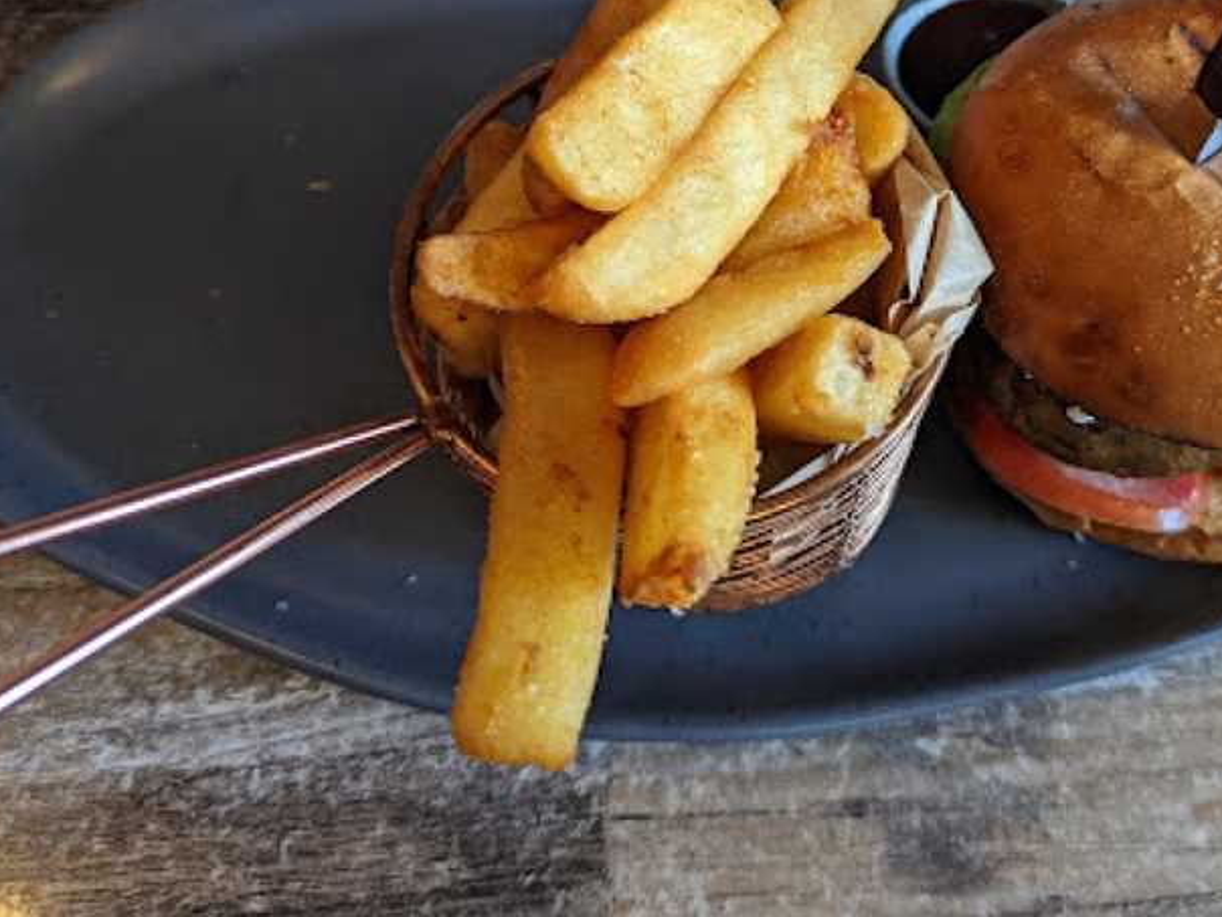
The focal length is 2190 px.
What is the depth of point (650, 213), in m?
0.380
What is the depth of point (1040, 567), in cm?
49.8
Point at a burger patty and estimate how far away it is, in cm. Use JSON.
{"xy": [1077, 422], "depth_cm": 47.6}
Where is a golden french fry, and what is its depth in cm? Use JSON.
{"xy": [545, 547], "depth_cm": 37.8}
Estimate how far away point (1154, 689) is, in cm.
49.0
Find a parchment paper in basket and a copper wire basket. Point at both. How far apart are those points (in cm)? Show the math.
Parchment paper in basket: at (919, 272), depth ~ 42.6 cm
Copper wire basket: at (773, 521), depth ~ 41.3 cm
Gap across the image ~ 5.4 cm
Depth gap = 42.6 - 41.3 = 1.3 cm
Total distance = sqrt(gap across the image**2 + depth gap**2) = sqrt(5.4**2 + 1.3**2) = 5.6 cm
